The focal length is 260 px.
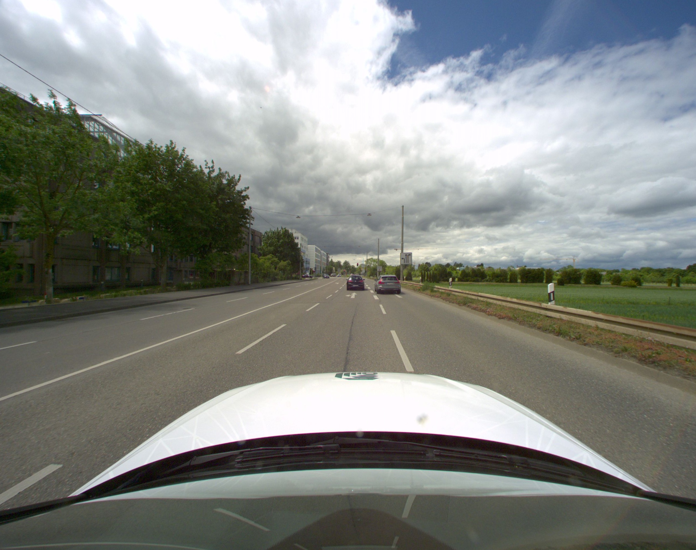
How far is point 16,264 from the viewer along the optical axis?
11.3 metres

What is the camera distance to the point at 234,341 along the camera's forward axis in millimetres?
6010

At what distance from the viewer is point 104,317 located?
9.97 m

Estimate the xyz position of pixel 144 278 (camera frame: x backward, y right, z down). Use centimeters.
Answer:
(-3393, -2716, 66)

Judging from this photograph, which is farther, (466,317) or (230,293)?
(230,293)

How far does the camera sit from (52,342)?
611 centimetres

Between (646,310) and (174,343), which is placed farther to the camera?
(646,310)

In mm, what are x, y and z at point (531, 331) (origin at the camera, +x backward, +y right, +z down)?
(-6365, 4363, 1408)

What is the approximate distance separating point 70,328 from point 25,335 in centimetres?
92

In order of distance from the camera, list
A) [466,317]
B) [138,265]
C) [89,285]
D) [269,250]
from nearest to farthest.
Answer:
1. [466,317]
2. [89,285]
3. [138,265]
4. [269,250]

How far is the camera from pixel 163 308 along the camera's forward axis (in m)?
12.6

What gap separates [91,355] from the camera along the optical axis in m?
5.07

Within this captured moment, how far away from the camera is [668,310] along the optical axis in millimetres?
21349

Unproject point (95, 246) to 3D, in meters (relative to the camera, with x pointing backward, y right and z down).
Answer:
(-28.04, -27.68, -2.88)

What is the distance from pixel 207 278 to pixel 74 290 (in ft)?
41.3

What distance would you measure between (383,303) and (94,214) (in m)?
15.3

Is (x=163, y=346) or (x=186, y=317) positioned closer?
(x=163, y=346)

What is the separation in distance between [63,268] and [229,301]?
22.0 m

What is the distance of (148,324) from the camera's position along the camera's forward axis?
8.43 meters

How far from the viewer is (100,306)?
12.1 metres

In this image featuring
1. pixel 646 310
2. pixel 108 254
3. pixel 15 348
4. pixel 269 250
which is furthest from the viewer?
pixel 269 250

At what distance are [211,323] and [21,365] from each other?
3954 mm

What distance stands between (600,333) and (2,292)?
2051 centimetres
